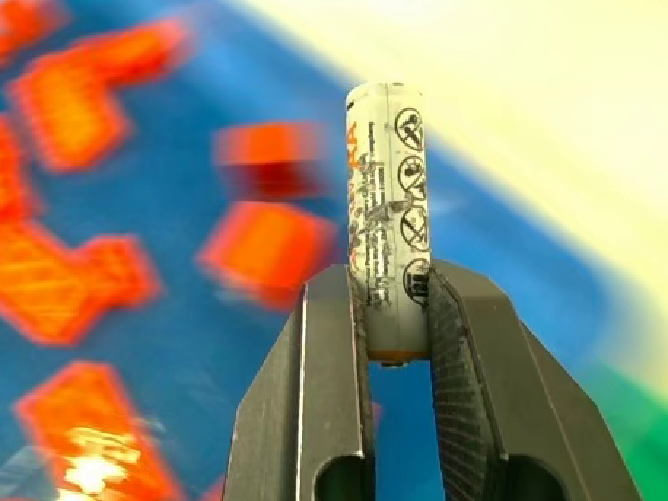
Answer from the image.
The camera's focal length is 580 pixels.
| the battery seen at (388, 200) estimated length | 5.0 centimetres. |
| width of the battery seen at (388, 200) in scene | 1.3 centimetres. |
